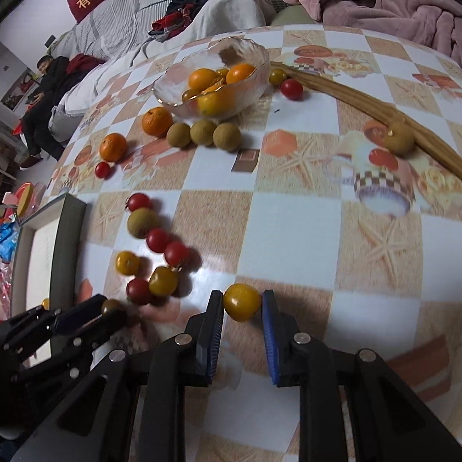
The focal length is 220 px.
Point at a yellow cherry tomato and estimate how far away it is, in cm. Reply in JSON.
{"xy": [242, 302], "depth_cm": 10.9}
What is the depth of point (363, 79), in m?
0.165
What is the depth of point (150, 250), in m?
0.162
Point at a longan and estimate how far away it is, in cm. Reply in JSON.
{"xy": [400, 138], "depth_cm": 12.0}
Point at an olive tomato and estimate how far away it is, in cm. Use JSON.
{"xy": [111, 306], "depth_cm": 14.8}
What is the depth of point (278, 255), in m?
0.144
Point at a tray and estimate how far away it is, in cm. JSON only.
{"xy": [69, 242], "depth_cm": 19.9}
